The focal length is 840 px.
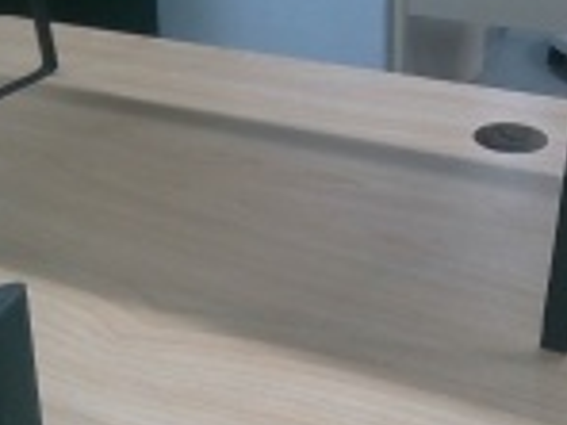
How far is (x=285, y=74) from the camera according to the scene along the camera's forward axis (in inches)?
32.71

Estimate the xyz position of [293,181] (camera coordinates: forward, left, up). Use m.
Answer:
(0.619, -0.008, 0.022)

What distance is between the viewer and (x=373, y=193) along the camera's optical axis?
0.597 m

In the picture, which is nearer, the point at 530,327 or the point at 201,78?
the point at 530,327

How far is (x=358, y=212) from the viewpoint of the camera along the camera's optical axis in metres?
0.574

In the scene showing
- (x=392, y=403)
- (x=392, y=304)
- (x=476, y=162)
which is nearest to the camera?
(x=392, y=403)

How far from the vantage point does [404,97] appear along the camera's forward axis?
29.97 inches

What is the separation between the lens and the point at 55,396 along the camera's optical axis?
1.378 feet

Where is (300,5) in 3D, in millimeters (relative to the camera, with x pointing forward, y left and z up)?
(2005, -45, 485)

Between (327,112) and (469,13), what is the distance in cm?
122.0

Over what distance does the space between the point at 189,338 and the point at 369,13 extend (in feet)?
5.158

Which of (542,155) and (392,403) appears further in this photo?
(542,155)

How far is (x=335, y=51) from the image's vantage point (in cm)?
201.2

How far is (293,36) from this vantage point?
6.753ft

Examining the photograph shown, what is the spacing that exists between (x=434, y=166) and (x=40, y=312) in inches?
12.02

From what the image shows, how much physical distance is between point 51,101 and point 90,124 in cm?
7.6

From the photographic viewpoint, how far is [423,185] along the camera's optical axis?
60.5 cm

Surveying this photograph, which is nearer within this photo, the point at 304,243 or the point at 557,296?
the point at 557,296

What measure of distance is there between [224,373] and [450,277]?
15.4 cm

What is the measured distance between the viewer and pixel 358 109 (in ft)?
2.434

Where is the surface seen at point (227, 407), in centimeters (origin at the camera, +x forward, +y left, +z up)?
(40.4, 2.6, -9.5)

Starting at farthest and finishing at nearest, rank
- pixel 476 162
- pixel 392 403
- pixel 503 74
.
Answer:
pixel 503 74, pixel 476 162, pixel 392 403

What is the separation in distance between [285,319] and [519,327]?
0.424ft
